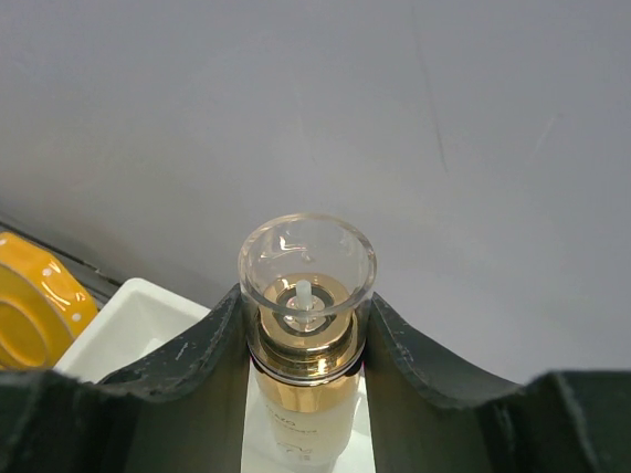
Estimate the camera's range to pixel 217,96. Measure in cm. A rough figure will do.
23

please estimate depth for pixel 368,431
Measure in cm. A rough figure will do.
24

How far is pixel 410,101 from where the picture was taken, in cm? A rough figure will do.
18

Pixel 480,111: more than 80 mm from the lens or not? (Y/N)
Y

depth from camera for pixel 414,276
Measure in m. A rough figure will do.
0.25

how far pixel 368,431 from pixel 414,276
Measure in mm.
91

